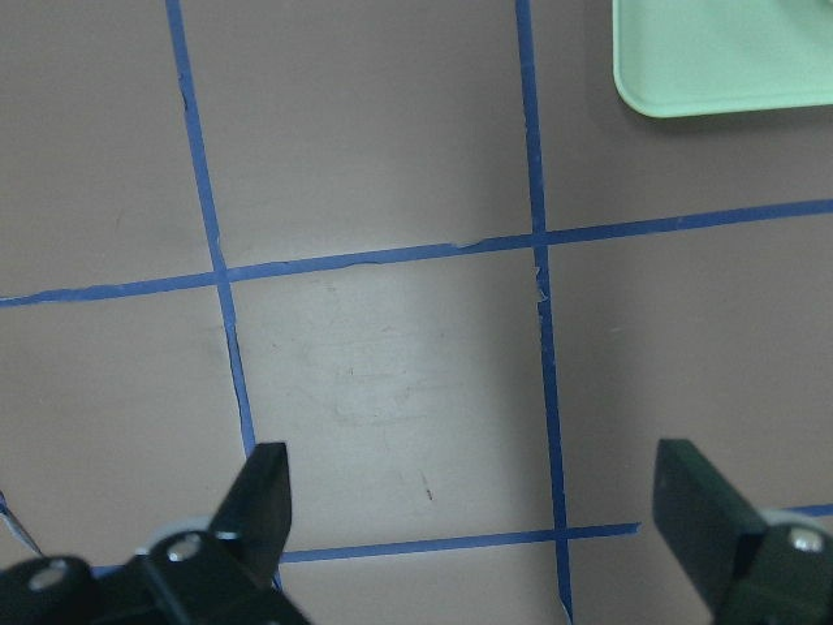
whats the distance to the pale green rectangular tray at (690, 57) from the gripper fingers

That's about 37.3 centimetres.

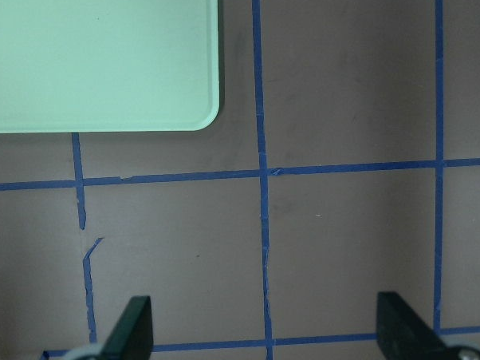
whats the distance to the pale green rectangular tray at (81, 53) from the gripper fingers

That's about 42.4 centimetres.

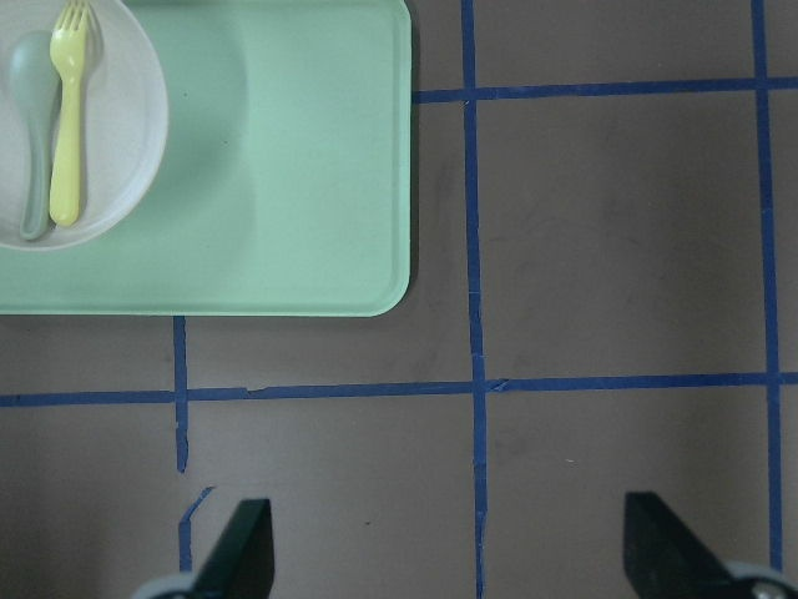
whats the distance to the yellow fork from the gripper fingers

That's about 44.3 centimetres.

